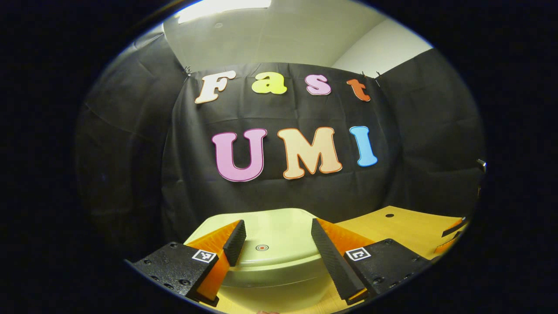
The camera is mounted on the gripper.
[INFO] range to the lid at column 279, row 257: 10.0 cm
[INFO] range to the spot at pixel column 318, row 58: 158.7 cm
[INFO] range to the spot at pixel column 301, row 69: 83.0 cm
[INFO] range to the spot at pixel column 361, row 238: 8.2 cm
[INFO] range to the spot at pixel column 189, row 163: 65.9 cm
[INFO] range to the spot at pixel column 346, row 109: 78.6 cm
